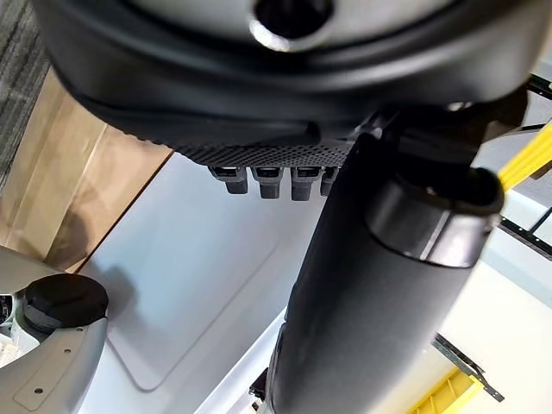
**What's the z-distance of the spot at [61, 329] from the camera in mm?**
279

**What's the depth of the spot at [185, 135] in this frame in mm?**
60

**Give me the depth of the spot at [160, 315]. Report lengths in mm.**
301

**What's the depth of the spot at [315, 250] in this frame in mm?**
70

